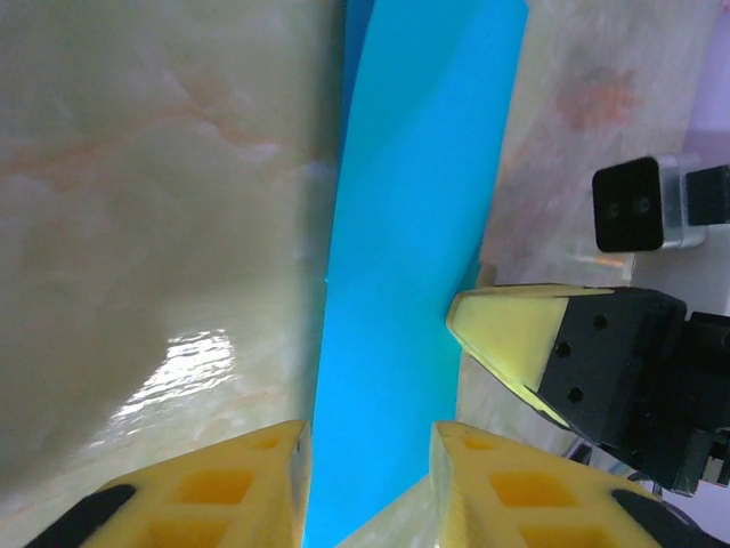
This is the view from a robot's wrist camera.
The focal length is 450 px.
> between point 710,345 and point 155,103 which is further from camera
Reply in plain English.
Checking point 710,345 against point 155,103, the farther from the camera turns out to be point 710,345.
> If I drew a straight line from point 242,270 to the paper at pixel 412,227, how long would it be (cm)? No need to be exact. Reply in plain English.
Measured in 3D, the distance from point 242,270 to the paper at pixel 412,227 is 7 cm.
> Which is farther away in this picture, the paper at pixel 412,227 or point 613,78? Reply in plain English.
Of the paper at pixel 412,227 and point 613,78, the more remote from the camera is point 613,78.
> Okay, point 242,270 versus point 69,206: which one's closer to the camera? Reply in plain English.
Of point 242,270 and point 69,206, nearest the camera position is point 69,206.
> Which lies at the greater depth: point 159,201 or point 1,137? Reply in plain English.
Of point 159,201 and point 1,137, the more remote from the camera is point 159,201.
